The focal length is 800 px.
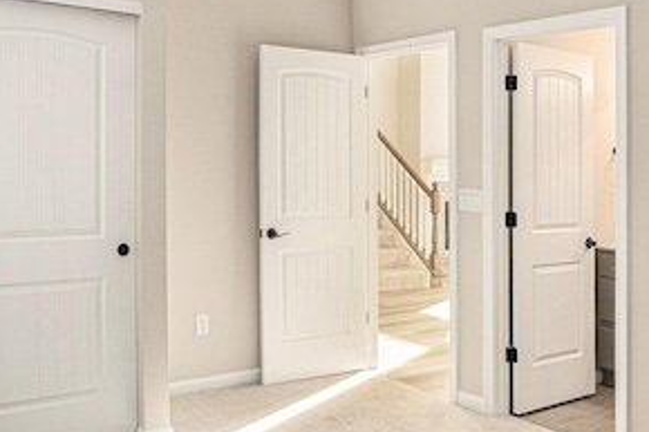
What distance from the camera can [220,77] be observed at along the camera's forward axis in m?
4.72

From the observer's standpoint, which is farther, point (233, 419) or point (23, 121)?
point (233, 419)

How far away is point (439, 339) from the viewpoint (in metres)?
6.20

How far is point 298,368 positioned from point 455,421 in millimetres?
1148

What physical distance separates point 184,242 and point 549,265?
209cm

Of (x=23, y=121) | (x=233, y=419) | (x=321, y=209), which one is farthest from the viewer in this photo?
(x=321, y=209)

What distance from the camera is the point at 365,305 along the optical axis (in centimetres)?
528

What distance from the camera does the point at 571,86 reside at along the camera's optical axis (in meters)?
4.62

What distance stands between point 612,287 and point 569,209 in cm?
62

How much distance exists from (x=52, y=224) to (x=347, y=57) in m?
2.26

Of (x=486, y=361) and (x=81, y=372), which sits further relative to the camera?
(x=486, y=361)

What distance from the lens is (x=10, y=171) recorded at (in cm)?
348

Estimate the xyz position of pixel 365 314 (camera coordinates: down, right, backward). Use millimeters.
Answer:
(636, 272, -5295)

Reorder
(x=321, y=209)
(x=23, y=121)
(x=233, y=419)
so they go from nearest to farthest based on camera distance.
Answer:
(x=23, y=121)
(x=233, y=419)
(x=321, y=209)

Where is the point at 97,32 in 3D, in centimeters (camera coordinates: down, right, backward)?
(-85, -105, -366)

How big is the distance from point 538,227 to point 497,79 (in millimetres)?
856

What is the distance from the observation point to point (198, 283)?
4.73m

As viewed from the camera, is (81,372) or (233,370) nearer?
(81,372)

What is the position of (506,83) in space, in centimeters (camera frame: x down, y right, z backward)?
(-72, 99, -430)

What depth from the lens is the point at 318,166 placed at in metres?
5.01

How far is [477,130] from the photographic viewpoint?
442 centimetres

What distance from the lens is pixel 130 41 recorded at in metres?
3.74

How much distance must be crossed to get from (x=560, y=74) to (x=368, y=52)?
1.25 meters
